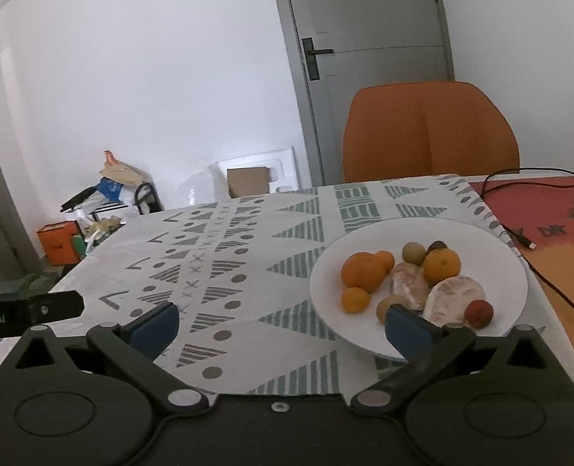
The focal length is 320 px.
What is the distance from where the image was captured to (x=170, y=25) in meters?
1.471

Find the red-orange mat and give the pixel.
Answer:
(573, 224)

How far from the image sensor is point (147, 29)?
1483mm

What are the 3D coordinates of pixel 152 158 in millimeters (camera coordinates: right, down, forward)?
(-844, -467, 1870)

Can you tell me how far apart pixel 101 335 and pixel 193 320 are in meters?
0.267

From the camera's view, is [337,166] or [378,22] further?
[337,166]

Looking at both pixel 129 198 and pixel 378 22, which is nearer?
pixel 378 22

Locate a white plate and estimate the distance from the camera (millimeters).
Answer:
(500, 262), 263 millimeters

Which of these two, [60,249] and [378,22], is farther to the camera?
[60,249]

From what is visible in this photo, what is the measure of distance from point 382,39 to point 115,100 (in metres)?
1.613

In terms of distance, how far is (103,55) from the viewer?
5.123 ft

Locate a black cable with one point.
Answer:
[562, 295]

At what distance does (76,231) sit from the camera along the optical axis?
2002 millimetres

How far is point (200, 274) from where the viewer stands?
405mm

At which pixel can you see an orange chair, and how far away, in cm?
[429, 133], 75.5 cm

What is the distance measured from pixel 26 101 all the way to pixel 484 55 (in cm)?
293.9

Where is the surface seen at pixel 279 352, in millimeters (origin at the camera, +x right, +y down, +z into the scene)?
(-6, 105, 269)

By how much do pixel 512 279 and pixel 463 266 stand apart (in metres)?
0.064

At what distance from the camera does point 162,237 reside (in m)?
0.531

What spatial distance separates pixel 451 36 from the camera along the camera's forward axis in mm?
1302

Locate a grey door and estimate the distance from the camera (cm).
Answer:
(370, 60), 146.9 cm

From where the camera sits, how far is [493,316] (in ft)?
0.727

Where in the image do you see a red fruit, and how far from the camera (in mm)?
(479, 312), 225 mm
